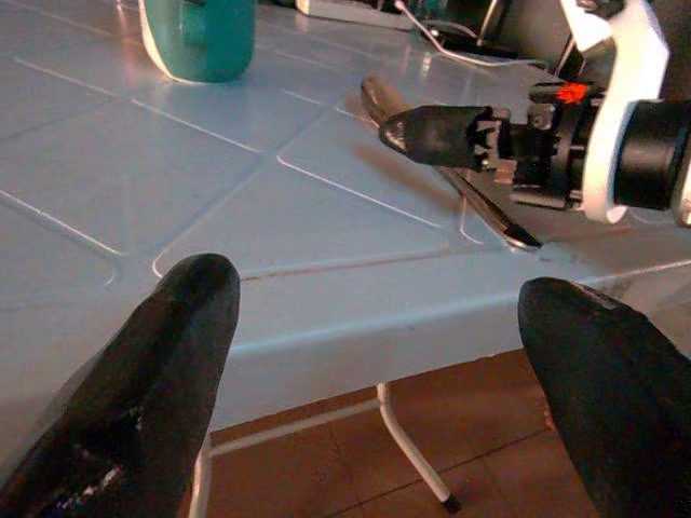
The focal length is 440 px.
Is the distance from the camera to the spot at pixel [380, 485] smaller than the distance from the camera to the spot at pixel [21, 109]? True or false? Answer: False.
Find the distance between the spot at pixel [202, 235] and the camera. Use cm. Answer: 17.4
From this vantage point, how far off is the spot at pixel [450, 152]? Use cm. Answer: 22.6
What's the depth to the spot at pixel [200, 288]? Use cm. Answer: 8.2
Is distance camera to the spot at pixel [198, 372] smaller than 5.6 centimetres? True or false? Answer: False.
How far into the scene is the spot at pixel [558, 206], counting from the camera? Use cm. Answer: 20.3
